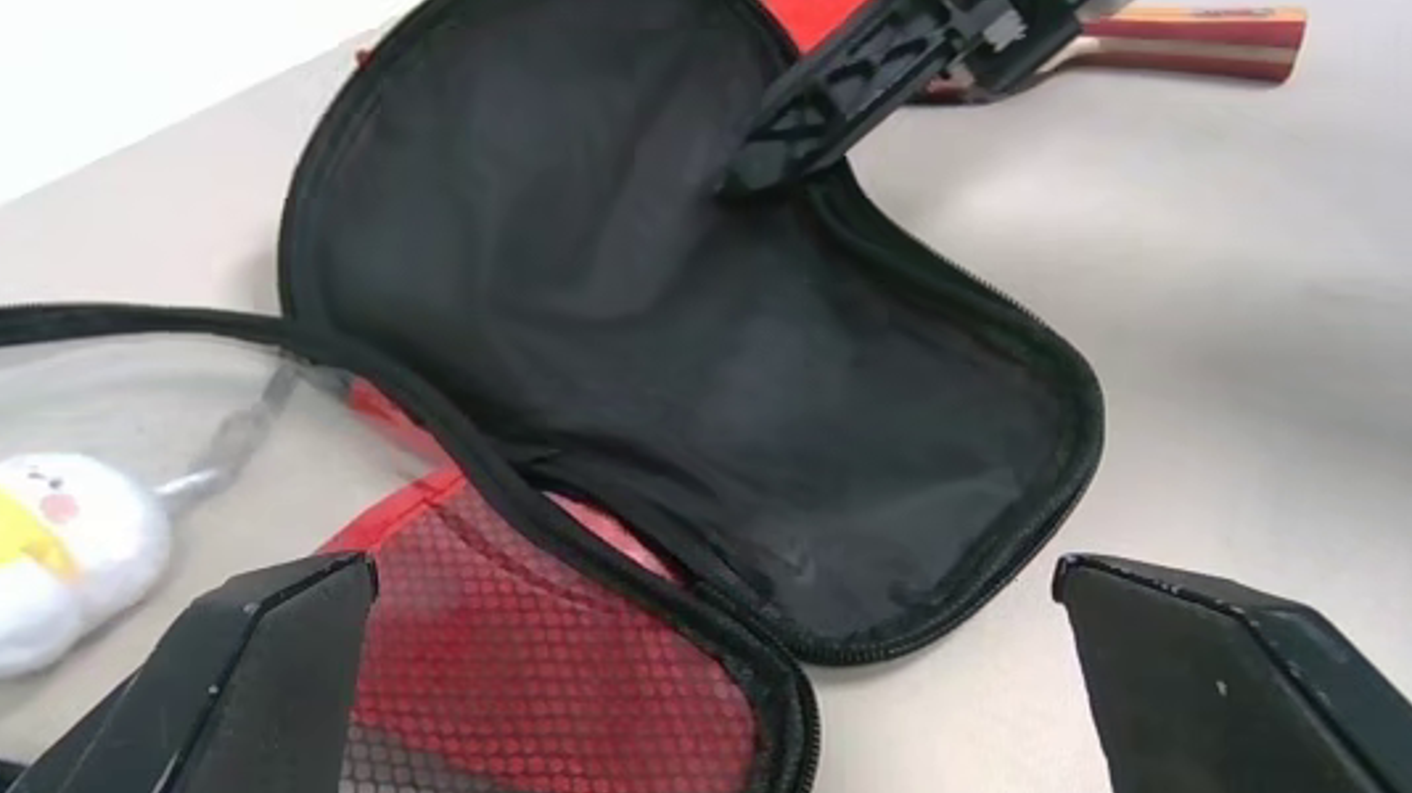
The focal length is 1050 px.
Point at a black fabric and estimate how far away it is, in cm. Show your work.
Location: (836, 426)
Opposite edges: (377, 55), (1056, 520)
Apparent size = √((1056 − 377)² + (520 − 55)²) = 823 px
Real size ≈ 22.8 cm
Distance = focal length × real size ÷ apparent size = 1050 × 22.8 ÷ 823 = 29.1 cm
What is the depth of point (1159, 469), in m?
0.276
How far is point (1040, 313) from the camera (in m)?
0.330
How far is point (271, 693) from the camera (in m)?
0.075
